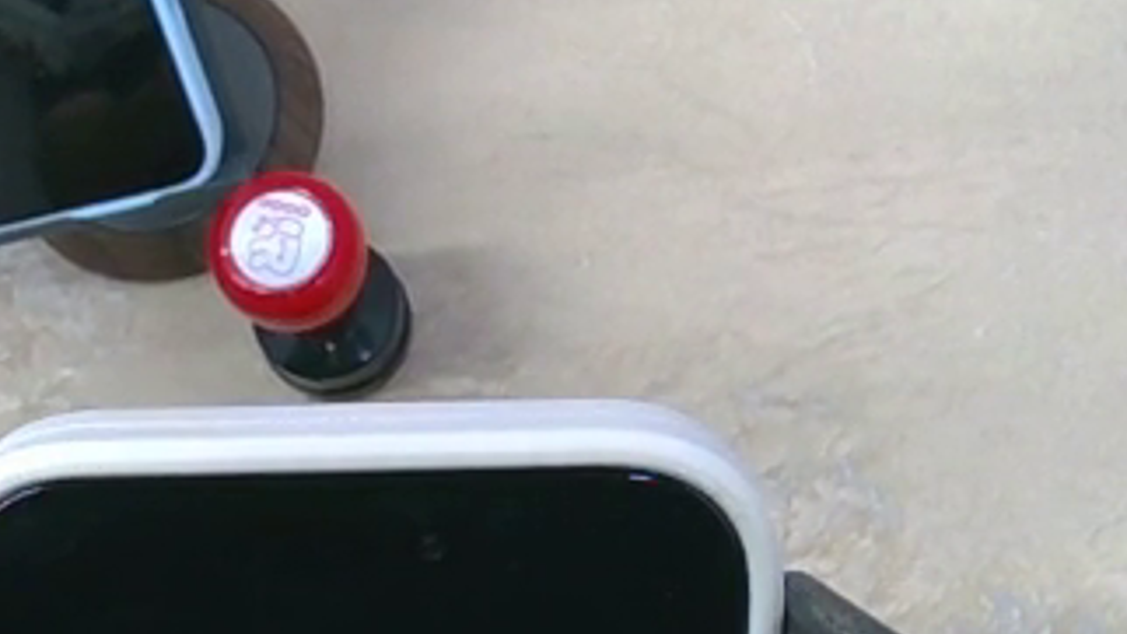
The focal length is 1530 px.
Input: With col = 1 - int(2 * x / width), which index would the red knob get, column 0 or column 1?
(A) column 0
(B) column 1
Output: (B) column 1
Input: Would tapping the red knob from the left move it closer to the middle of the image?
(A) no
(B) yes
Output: (B) yes
